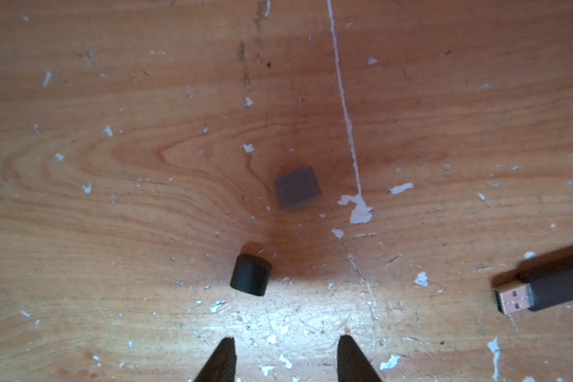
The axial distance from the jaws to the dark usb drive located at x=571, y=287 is 1.0in.
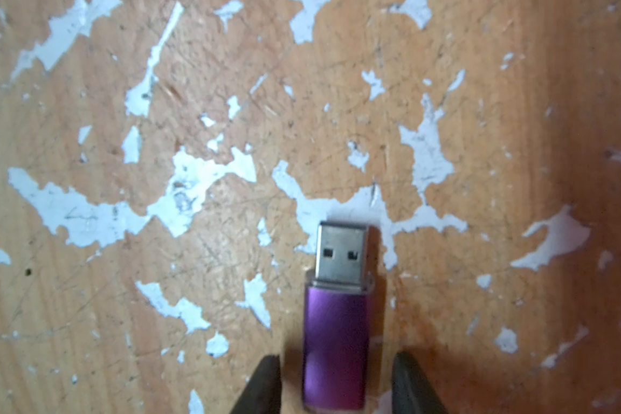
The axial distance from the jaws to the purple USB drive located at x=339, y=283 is 0.3in.
